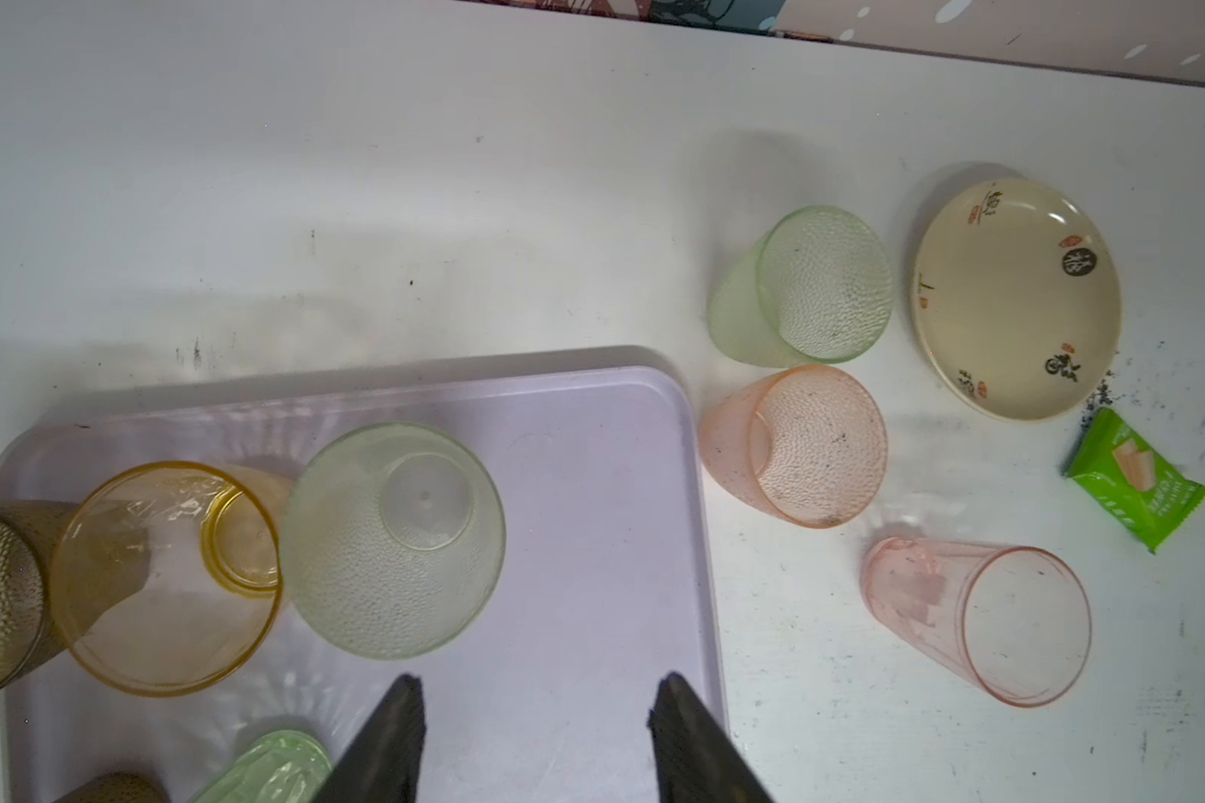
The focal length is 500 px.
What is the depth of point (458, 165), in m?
0.308
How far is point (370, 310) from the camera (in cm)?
29.7
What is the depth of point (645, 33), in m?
0.326
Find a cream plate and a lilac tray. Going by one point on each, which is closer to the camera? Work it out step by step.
Cream plate: at (1013, 284), depth ≈ 34.4 cm
Lilac tray: at (536, 769), depth ≈ 29.2 cm
Compare the depths: 29.2 < 34.4
Closer to the camera: lilac tray
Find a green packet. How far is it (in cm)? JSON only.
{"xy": [1118, 468], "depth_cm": 33.0}
